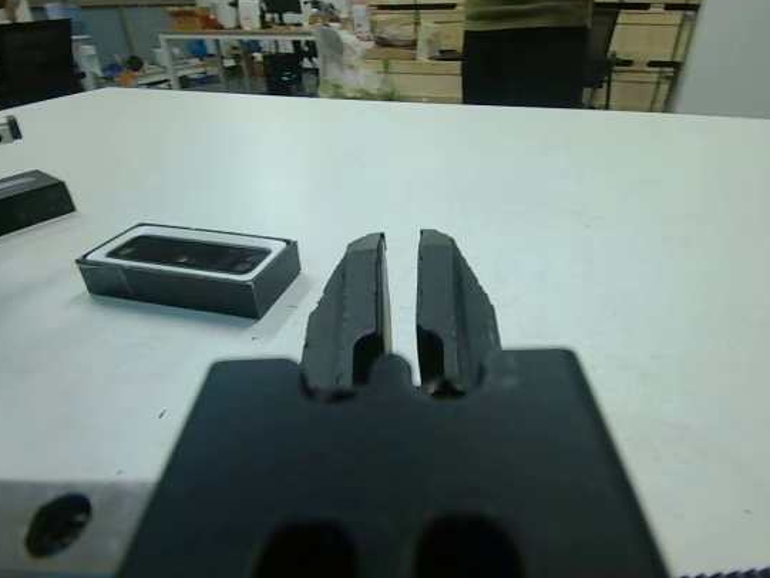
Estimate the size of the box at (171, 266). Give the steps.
Physical size: about 11.3 cm
Edge pixels: (82, 255), (291, 281)
Size in the image = sqrt((291 - 82)^2 + (281 - 255)^2) = 211 px
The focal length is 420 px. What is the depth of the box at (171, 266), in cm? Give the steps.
Depth = focal length * physical size / size in the image = 420 * 11.3 / 211 = 22.5 cm
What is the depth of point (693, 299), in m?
0.233
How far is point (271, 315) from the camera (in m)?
0.223
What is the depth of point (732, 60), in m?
2.050
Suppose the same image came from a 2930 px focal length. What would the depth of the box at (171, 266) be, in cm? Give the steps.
Depth = focal length * physical size / size in the image = 2930 * 11.3 / 211 = 156.9 cm
